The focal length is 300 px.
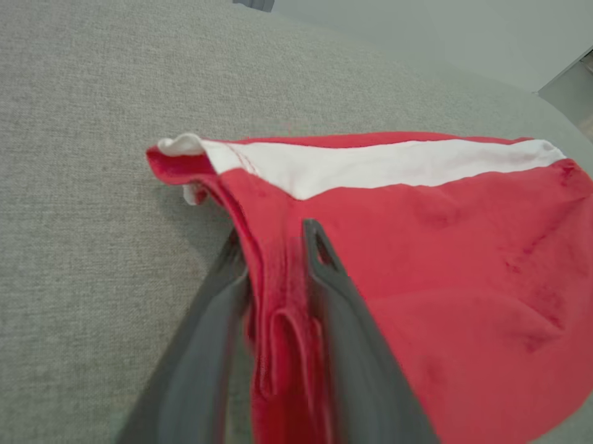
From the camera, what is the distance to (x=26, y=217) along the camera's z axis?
0.107 meters

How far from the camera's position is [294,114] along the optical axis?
20.1 centimetres

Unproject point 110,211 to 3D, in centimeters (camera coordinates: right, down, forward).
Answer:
(-7.9, -0.4, 12.2)

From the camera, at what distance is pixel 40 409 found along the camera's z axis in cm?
8.7

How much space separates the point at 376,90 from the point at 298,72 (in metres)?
0.075

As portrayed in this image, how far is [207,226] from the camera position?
0.449 ft

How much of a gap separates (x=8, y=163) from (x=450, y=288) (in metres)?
0.220

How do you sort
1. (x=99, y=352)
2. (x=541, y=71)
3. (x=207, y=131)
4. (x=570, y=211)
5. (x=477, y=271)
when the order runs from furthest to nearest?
(x=541, y=71), (x=570, y=211), (x=477, y=271), (x=207, y=131), (x=99, y=352)

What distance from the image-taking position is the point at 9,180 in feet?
0.362

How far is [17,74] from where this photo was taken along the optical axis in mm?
133

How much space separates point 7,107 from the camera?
12.3 cm

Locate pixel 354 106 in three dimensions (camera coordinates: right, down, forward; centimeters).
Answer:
(4.5, -9.0, 23.4)

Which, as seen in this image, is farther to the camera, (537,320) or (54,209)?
(537,320)

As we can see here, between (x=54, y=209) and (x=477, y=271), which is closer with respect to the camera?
(x=54, y=209)

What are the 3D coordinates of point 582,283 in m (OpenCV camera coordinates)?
(0.184, 0.040, 0.203)

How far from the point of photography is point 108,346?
10.1cm

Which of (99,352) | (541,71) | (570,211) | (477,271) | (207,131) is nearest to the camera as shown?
(99,352)

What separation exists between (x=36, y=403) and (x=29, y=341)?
0.020 m

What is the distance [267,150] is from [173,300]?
84mm

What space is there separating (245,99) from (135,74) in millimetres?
67

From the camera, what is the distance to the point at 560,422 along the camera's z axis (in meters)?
0.163

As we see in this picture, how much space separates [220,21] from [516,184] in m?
0.257

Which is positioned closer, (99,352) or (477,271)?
(99,352)
